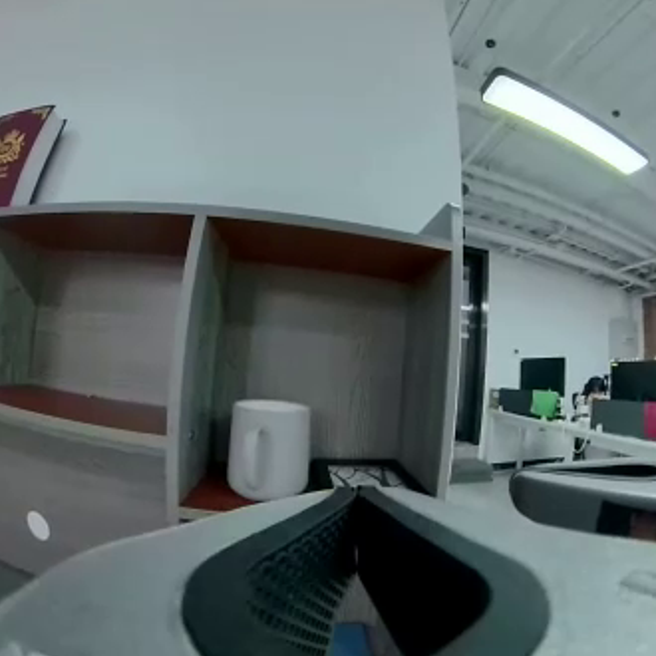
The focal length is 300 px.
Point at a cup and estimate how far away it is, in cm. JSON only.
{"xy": [269, 446], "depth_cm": 26.6}
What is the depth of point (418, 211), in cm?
43.1
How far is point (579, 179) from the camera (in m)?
2.131
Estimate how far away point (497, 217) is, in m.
3.068
